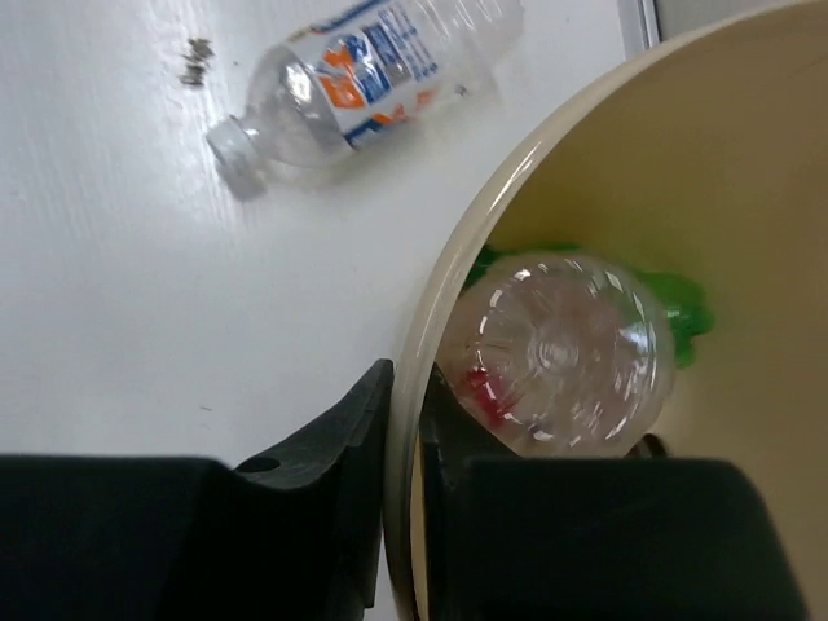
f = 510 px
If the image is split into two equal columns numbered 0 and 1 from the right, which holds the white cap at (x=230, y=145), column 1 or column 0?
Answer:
column 1
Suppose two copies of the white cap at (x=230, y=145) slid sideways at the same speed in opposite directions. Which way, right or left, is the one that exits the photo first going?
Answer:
left
